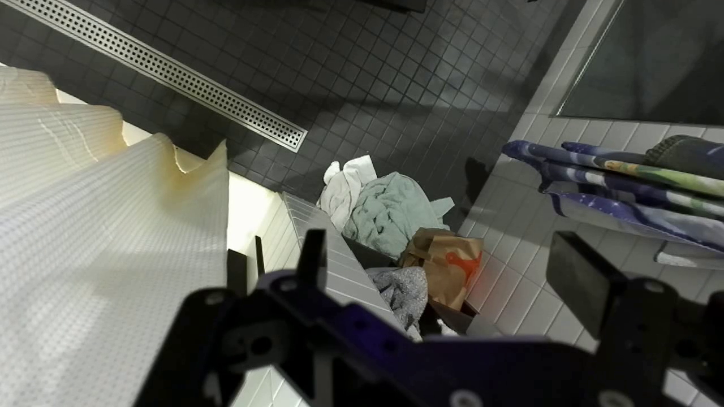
| the spot at pixel (209, 220) depth from viewpoint | 2.1 feet |
| the spot at pixel (586, 91) z distance from camera | 4.0 feet |
| estimated depth of the brown paper bag at (450, 266) | 3.7 feet |
